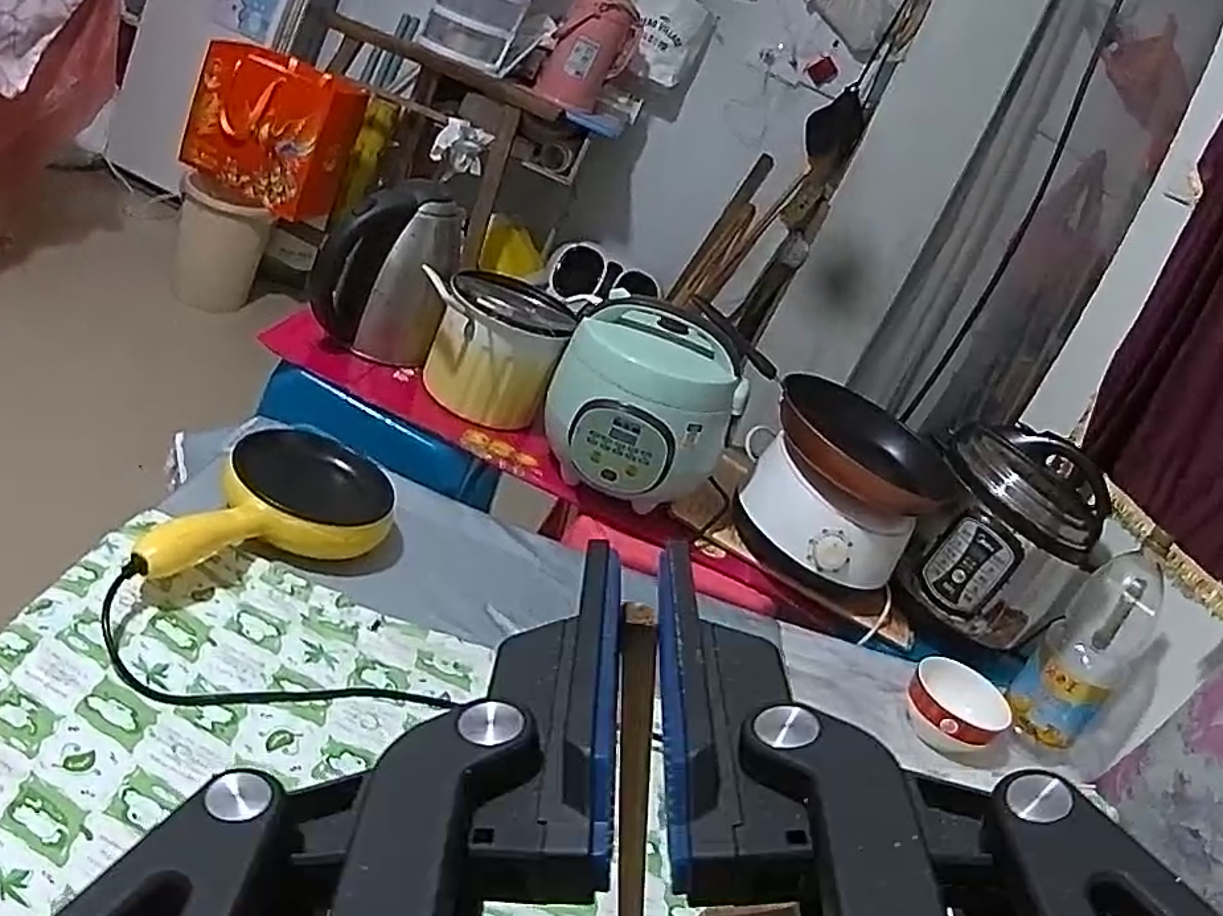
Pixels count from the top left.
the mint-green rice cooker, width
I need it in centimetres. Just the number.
20.7

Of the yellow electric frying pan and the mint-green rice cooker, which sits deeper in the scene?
mint-green rice cooker

